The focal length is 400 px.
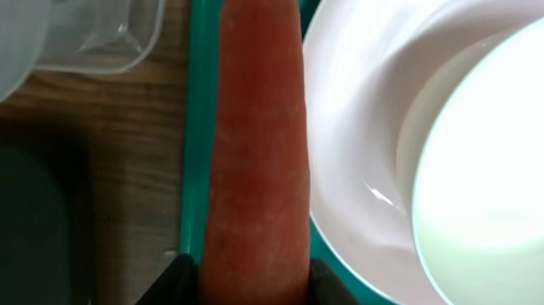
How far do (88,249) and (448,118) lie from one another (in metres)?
0.164

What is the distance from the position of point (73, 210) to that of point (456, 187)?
0.520ft

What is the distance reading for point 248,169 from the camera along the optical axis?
73 mm

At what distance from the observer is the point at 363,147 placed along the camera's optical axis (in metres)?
0.171

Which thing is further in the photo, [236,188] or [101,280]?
[101,280]

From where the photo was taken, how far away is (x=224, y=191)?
7.5 cm

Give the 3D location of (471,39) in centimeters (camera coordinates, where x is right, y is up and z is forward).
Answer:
(8.0, 4.6, 16.1)

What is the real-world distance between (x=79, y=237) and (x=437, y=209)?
15.0cm

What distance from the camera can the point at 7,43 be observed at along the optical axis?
15.2 centimetres

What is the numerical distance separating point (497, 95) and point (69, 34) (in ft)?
0.576

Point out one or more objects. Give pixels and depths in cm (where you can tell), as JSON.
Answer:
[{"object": "white plate", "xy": [370, 61], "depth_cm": 16.0}, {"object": "clear tub", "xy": [6, 24]}, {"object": "small orange carrot", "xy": [256, 134], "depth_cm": 7.3}]

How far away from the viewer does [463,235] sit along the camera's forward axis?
0.180 m

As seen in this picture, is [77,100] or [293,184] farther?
[77,100]

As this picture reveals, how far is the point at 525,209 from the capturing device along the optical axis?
183 mm

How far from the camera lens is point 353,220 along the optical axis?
177 mm

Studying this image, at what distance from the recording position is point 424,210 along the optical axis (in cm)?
17.5

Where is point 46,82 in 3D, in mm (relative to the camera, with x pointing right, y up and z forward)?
(-96, 30, 162)
